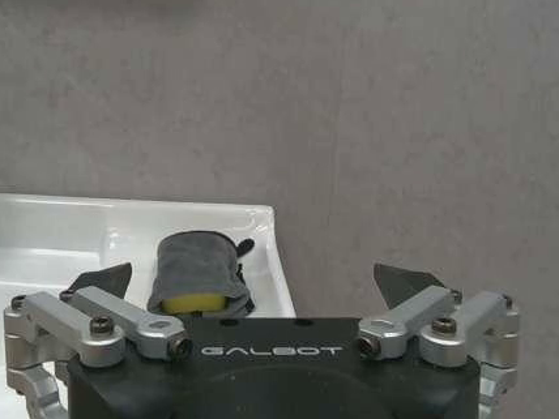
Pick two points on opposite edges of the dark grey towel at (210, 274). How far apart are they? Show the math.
Real size ~ 9.1 cm
Edge pixels: (157, 274), (240, 274)
Size in the image = 240 - 157 = 83 px
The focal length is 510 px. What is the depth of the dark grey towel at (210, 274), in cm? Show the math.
Depth = focal length * real size / size in the image = 510 * 9.1 / 83 = 55.9 cm
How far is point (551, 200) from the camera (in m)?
0.72
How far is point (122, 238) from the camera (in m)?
0.67
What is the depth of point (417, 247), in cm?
73.1
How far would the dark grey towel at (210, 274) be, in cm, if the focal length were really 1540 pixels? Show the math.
Depth = focal length * real size / size in the image = 1540 * 9.1 / 83 = 168.8 cm
